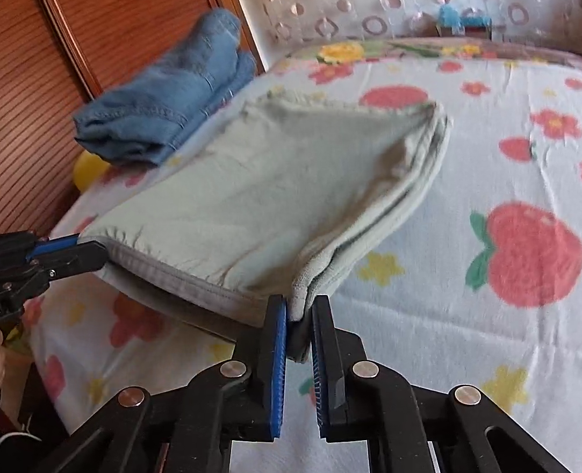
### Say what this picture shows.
A black gripper handles a gray cloth on a white floral-patterned surface, with folded blue fabric behind it.

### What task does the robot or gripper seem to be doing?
Folding or handling a gray cloth

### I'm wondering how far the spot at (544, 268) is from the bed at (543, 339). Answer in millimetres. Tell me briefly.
48 mm or so.

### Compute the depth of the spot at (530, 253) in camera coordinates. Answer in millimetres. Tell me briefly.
Roughly 179 mm from the viewpoint.

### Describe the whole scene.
A black gripper is at a gray piece of fabric lying on a white surface covered with a colorful floral pattern, and part of another black gripper shows at the left edge. Folded blue fabric that looks like denim sits in the upper left, near a brown wooden panel. A few small items are partly visible along the far edge.

